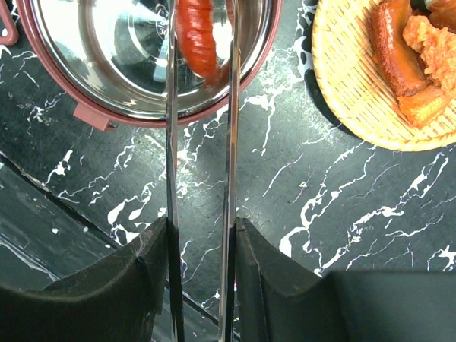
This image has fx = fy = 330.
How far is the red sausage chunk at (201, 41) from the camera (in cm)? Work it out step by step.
Real span ≈ 1.6 cm
Endpoints: (179, 43), (214, 40)
Span in pixels = sqrt((214 - 179)^2 + (43 - 40)^2) = 35 px
Depth = focal length * real span / span in pixels = 330 * 1.6 / 35 = 15.1 cm
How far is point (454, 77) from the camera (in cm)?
22.5
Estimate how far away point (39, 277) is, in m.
0.330
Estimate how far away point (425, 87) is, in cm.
25.4
